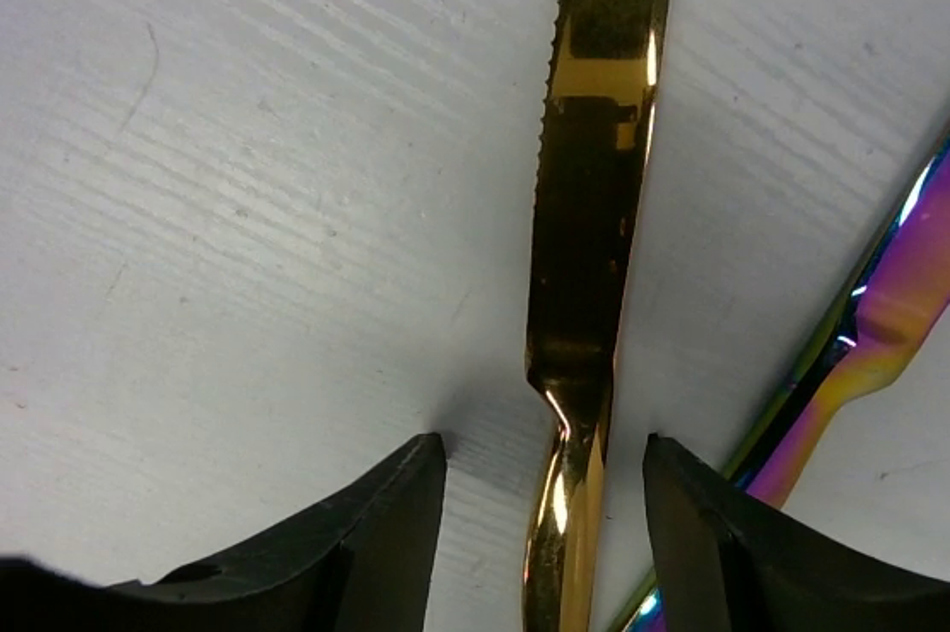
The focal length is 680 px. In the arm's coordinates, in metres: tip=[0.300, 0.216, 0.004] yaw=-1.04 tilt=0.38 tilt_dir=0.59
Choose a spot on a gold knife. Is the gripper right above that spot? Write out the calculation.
Gold knife: at (590, 205)
Spot straight below the gripper: (541, 449)
Error right in the picture ≈ 0.010 m
Error up in the picture ≈ 0.056 m
Picture right, in the arm's axes = (cos(yaw), sin(yaw)) = (cos(-1.04), sin(-1.04)) = (0.506, -0.862)
Picture up, in the arm's axes = (-sin(yaw), cos(yaw)) = (0.862, 0.506)
Move = error right × picture right + error up × picture up = 0.010 × (0.506, -0.862) + 0.056 × (0.862, 0.506) = (0.053, 0.020) m
Goal = tip + move = (0.300, 0.216) + (0.053, 0.020) = (0.353, 0.236) m
Distance to move = √(0.053² + 0.020²) = 0.057 m
Lined up (within 0.02 m)? 0.057 ≥ 0.02, so no
